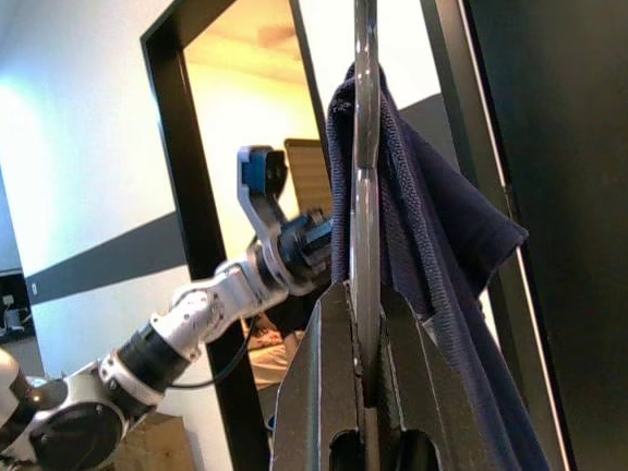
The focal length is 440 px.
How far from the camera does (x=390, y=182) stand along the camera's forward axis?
118 mm

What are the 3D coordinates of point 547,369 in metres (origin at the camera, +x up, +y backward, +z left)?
(-0.281, -0.916, -0.492)

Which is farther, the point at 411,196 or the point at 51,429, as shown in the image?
the point at 51,429

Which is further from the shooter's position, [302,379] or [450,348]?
[450,348]

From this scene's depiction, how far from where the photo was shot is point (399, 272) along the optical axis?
0.116 metres

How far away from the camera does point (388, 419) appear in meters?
0.070

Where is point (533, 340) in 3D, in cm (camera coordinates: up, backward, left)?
(-22.0, -91.4, -46.0)

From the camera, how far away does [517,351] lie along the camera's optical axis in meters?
0.886

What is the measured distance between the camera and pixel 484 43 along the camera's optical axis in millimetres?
958

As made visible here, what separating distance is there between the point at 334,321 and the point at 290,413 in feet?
0.065

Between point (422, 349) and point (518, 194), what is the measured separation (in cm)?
97.1

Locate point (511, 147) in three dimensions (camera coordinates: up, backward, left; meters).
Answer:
(0.191, -0.947, -0.430)

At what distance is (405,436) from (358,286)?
0.028 m

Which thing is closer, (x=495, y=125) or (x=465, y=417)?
(x=465, y=417)

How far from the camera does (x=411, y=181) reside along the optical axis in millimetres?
116

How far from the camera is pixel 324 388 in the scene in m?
0.069

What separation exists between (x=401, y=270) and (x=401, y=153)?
3.2 centimetres

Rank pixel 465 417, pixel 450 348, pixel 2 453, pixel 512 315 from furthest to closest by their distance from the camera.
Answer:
1. pixel 512 315
2. pixel 2 453
3. pixel 450 348
4. pixel 465 417

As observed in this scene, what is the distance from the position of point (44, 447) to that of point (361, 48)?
1.334 ft

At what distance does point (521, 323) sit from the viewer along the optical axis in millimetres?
900

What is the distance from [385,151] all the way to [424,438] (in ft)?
0.253

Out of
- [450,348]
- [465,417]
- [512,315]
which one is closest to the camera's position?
[465,417]

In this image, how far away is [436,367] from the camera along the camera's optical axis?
0.241 feet
